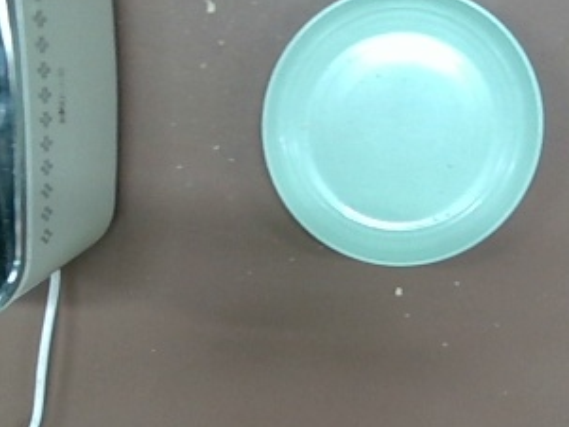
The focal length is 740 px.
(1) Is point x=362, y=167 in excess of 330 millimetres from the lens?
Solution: yes
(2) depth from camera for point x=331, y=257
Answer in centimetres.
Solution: around 57.0 centimetres
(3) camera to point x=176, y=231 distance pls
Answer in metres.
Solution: around 0.575 metres
